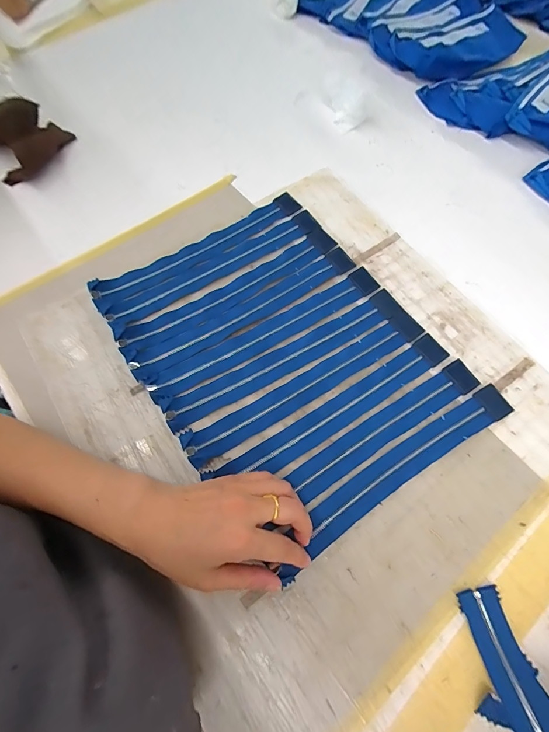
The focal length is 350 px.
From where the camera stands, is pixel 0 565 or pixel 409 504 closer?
pixel 0 565

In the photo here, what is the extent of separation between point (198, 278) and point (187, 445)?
0.211 m

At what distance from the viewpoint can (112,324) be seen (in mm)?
395

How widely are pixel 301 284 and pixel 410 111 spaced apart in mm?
376

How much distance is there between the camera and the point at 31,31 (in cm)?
65.3

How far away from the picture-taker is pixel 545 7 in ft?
2.060

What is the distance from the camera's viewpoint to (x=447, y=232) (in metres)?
0.481

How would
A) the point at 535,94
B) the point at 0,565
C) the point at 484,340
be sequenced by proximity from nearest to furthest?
the point at 0,565 → the point at 484,340 → the point at 535,94

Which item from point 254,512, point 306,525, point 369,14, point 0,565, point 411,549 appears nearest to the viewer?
point 0,565

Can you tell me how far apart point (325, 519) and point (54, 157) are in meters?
0.620

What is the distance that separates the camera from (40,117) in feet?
1.655

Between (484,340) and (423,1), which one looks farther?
(423,1)

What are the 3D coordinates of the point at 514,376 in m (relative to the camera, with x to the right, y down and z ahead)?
(0.265, 0.011, 0.383)

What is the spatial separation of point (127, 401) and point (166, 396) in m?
0.045

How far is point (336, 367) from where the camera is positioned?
0.385 meters

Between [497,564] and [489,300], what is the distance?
29.4 cm

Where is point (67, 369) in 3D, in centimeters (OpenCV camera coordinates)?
(-22.5, 0.4, 37.8)

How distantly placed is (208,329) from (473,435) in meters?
0.307

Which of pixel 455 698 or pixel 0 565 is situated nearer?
pixel 0 565

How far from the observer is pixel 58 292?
0.422 metres

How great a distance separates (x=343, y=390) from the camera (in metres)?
0.373

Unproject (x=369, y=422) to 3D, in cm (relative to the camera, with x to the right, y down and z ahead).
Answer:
(9.8, 5.8, 35.9)

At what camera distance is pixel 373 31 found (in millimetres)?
611
